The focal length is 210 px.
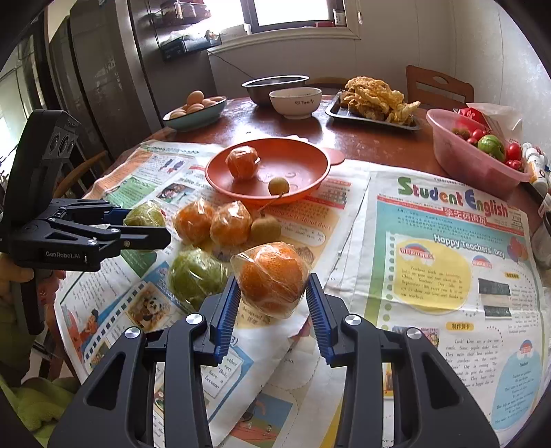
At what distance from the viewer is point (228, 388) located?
4.28 inches

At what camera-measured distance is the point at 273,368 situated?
0.383 ft

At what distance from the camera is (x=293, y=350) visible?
0.410 ft

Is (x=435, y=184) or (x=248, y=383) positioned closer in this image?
(x=248, y=383)

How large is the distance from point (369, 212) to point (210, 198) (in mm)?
183

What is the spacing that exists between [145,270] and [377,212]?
24.6 cm

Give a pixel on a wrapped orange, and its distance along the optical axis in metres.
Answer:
(272, 272), 0.100 metres

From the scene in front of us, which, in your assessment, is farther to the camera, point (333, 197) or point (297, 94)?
point (297, 94)

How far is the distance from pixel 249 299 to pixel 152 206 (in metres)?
0.13

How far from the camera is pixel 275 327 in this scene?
137 millimetres

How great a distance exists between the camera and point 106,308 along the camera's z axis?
157mm

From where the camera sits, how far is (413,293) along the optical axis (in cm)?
13.5

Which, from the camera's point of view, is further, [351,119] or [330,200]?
[351,119]

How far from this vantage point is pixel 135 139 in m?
0.81

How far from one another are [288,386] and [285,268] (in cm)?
8.3

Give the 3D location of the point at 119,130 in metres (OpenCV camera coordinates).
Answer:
(-0.799, -0.507, 0.796)

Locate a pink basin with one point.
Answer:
[475, 155]

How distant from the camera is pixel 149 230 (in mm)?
146

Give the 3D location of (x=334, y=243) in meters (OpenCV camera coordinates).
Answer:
(0.054, 0.014, 0.181)
